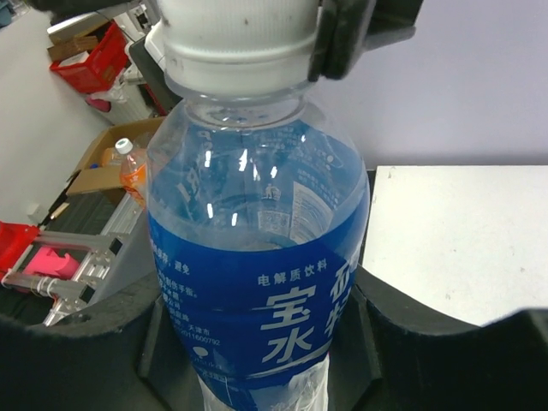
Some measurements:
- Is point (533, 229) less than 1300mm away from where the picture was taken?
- Yes.
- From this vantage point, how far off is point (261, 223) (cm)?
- ~7.5cm.
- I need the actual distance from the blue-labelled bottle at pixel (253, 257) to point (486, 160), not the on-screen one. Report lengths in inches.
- ~30.7in.
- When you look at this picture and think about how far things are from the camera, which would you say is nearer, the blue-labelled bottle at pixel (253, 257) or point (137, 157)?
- The blue-labelled bottle at pixel (253, 257).
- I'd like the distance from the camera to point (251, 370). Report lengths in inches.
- ~3.7in.
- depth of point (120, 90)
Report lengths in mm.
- ~2418mm.
